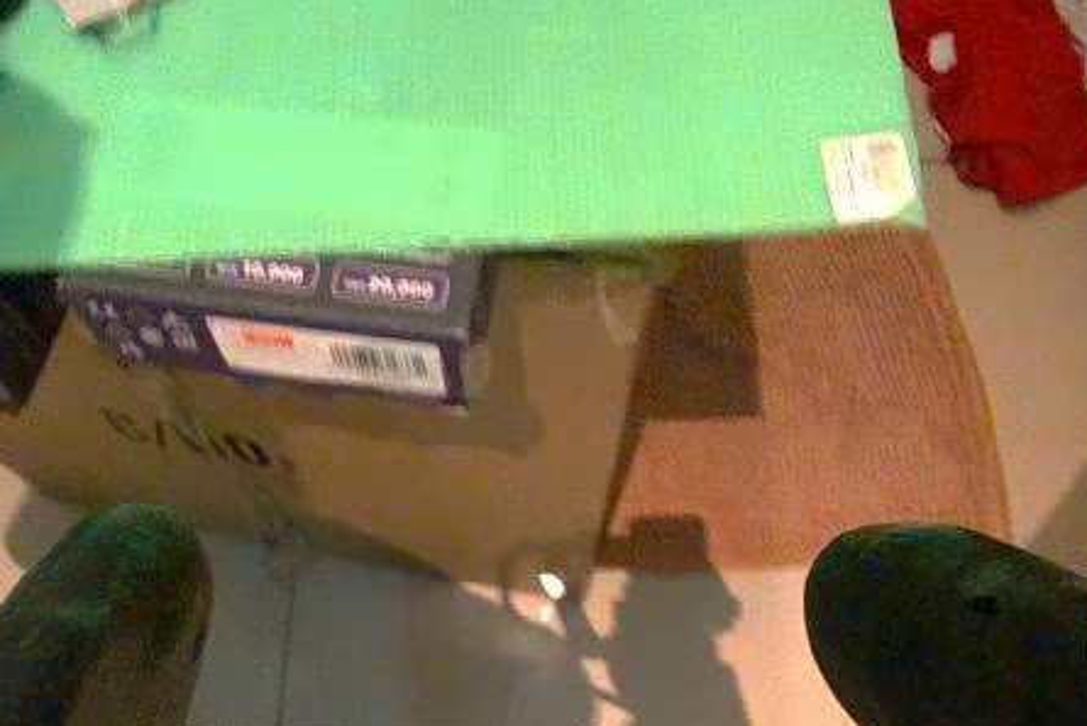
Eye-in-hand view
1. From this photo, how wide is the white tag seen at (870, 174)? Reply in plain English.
The white tag seen at (870, 174) has a width of 0.024 meters.
